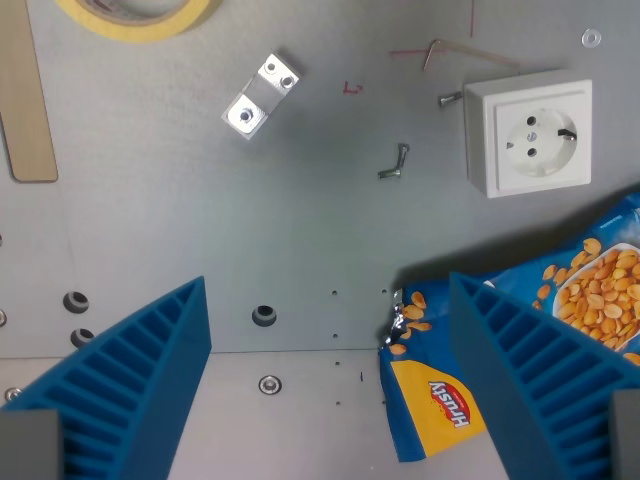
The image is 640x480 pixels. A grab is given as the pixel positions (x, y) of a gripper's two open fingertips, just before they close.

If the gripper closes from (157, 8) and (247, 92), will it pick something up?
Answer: No

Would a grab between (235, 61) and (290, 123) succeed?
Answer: Yes

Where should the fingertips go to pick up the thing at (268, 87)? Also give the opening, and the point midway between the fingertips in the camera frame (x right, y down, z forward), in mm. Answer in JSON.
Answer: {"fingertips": [[234, 69], [289, 116]], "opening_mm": 43, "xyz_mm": [-37, -94, 372]}

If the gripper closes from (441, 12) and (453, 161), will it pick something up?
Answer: No

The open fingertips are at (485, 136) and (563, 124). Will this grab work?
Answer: No

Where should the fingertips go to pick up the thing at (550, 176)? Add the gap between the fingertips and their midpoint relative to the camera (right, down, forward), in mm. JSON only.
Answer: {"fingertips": [[453, 140], [596, 121]], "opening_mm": 85, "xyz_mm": [122, -70, 371]}

